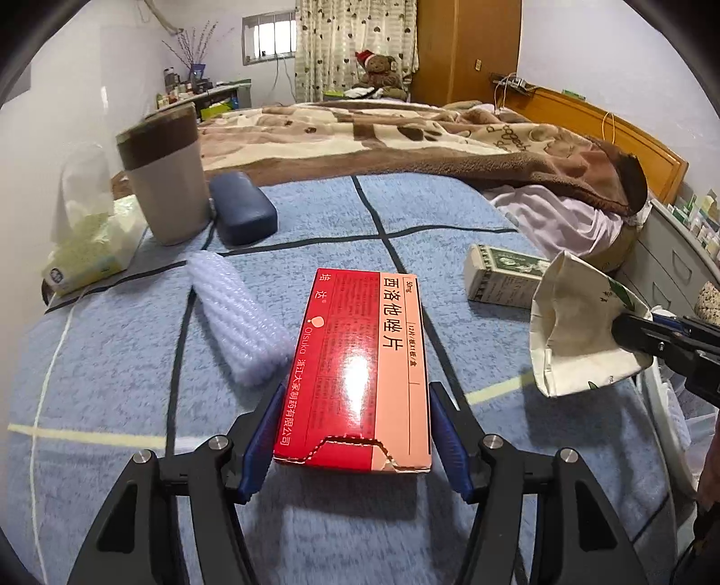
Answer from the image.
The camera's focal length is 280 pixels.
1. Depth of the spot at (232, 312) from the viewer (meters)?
0.141 m
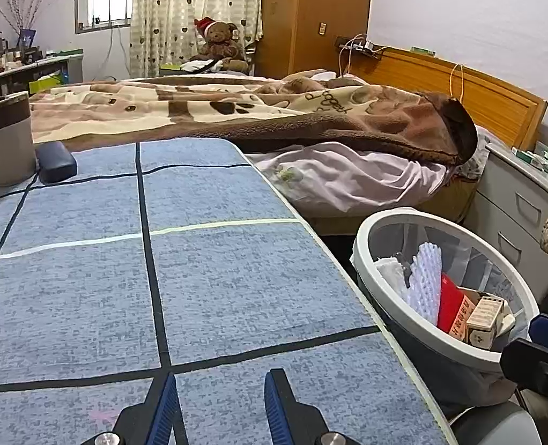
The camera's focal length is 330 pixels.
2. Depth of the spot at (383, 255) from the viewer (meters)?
0.394 m
